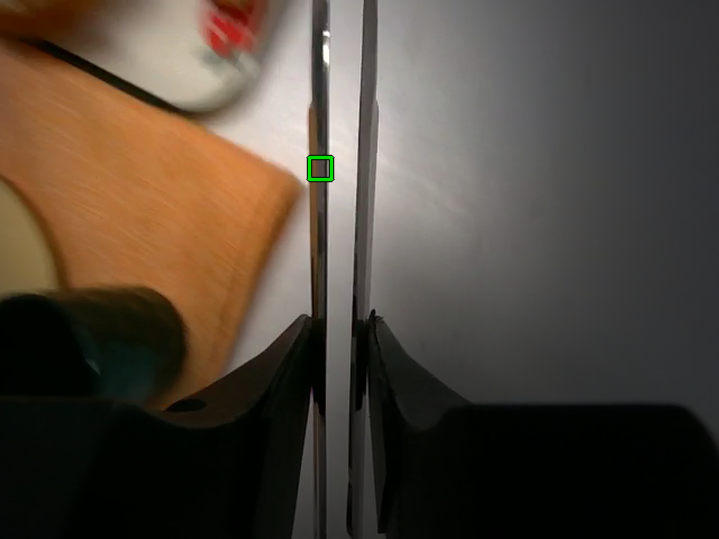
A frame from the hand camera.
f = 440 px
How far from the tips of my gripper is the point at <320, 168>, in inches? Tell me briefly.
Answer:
6.4 inches from the fingertips.
